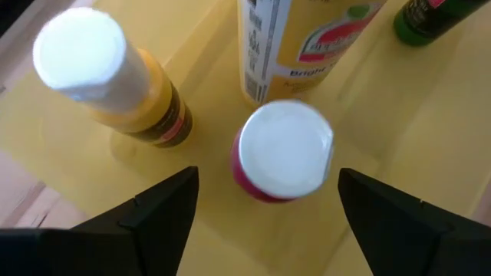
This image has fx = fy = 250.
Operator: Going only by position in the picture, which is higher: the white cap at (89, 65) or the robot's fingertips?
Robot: The white cap at (89, 65).
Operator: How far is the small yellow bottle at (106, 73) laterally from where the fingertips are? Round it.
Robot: 0.05 m to the left.
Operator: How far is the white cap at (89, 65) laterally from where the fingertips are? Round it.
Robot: 0.05 m to the left.
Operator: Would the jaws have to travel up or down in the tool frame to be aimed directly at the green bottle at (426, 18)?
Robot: Up.
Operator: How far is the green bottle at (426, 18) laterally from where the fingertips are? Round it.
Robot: 0.10 m to the right.
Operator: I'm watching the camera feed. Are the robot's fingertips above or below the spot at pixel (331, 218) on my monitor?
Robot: Above.
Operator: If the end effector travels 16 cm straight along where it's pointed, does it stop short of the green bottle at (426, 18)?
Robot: no
